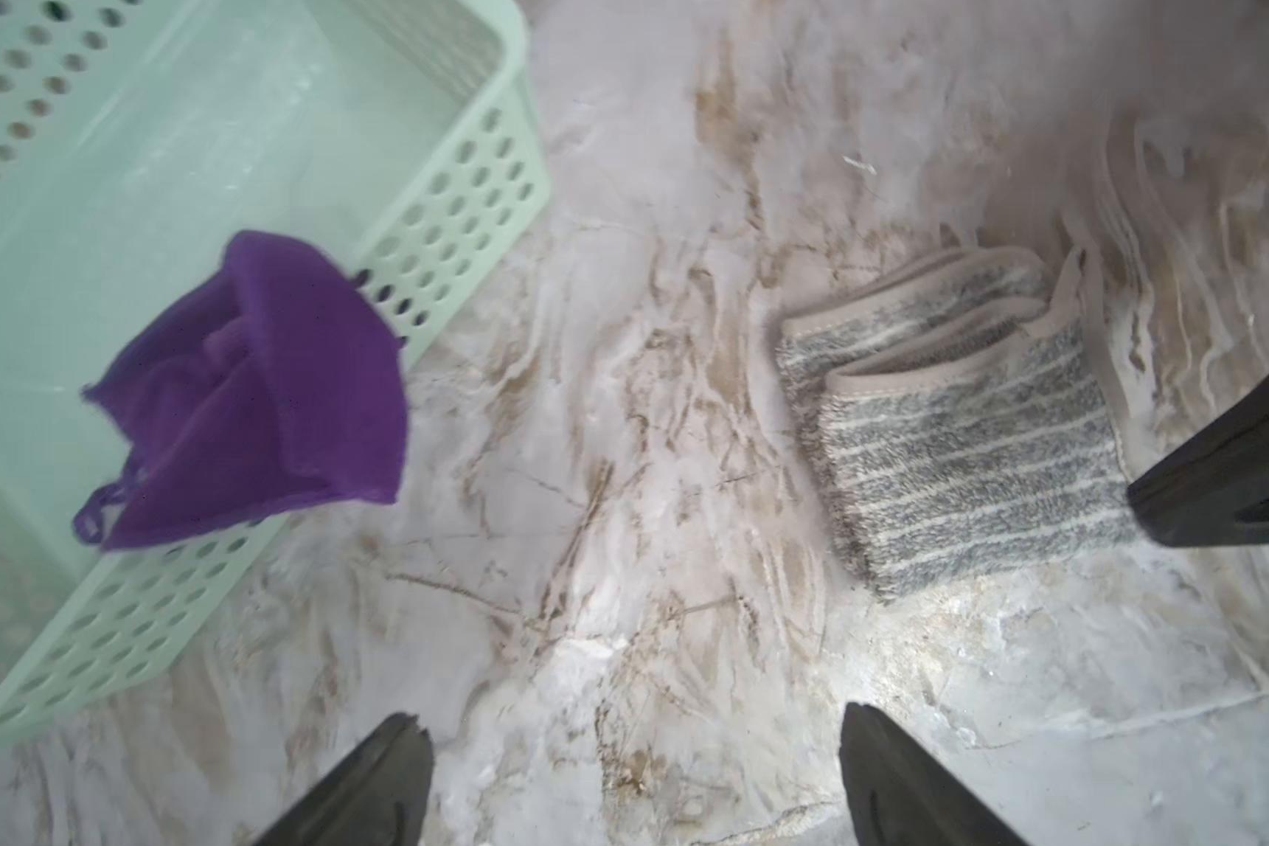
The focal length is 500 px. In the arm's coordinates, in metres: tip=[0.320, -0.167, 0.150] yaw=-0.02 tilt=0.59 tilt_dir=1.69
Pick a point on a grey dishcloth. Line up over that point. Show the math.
Grey dishcloth: pixel (961, 446)
Going straight down, the gripper lands at: (665, 599)
Gap right in the picture ≈ 0.125 m
Gap up in the picture ≈ 0.063 m
Picture right, in the arm's axes = (cos(yaw), sin(yaw)) = (cos(-0.02), sin(-0.02)) = (1.000, -0.020)
Picture up, in the arm's axes = (-sin(yaw), cos(yaw)) = (0.020, 1.000)
Move = gap right × picture right + gap up × picture up = 0.125 × (1.000, -0.020) + 0.063 × (0.020, 1.000) = (0.126, 0.060) m
New position = tip + move = (0.320, -0.167) + (0.126, 0.060) = (0.446, -0.107) m
Distance to move = √(0.126² + 0.060²) = 0.140 m
Already lined up (within 0.02 m)? 0.140 ≥ 0.02, so no
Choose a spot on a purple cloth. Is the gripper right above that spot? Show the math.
Purple cloth: pixel (253, 400)
Going straight down, the gripper lands at: (665, 599)
Gap right in the picture ≈ -0.140 m
Gap up in the picture ≈ 0.076 m
Picture right, in the arm's axes = (cos(yaw), sin(yaw)) = (cos(-0.02), sin(-0.02)) = (1.000, -0.020)
Picture up, in the arm's axes = (-sin(yaw), cos(yaw)) = (0.020, 1.000)
Move = gap right × picture right + gap up × picture up = -0.140 × (1.000, -0.020) + 0.076 × (0.020, 1.000) = (-0.138, 0.079) m
New position = tip + move = (0.320, -0.167) + (-0.138, 0.079) = (0.182, -0.088) m
Distance to move = √((-0.138)² + 0.079²) = 0.159 m
Lined up (within 0.02 m)? 0.159 ≥ 0.02, so no
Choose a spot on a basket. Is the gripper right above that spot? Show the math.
Basket: pixel (144, 124)
Going straight down, the gripper lands at: (665, 599)
Gap right in the picture ≈ -0.281 m
Gap up in the picture ≈ 0.238 m
Picture right, in the arm's axes = (cos(yaw), sin(yaw)) = (cos(-0.02), sin(-0.02)) = (1.000, -0.020)
Picture up, in the arm's axes = (-sin(yaw), cos(yaw)) = (0.020, 1.000)
Move = gap right × picture right + gap up × picture up = -0.281 × (1.000, -0.020) + 0.238 × (0.020, 1.000) = (-0.276, 0.244) m
New position = tip + move = (0.320, -0.167) + (-0.276, 0.244) = (0.044, 0.077) m
Distance to move = √((-0.276)² + 0.244²) = 0.368 m
Lined up (within 0.02 m)? 0.368 ≥ 0.02, so no
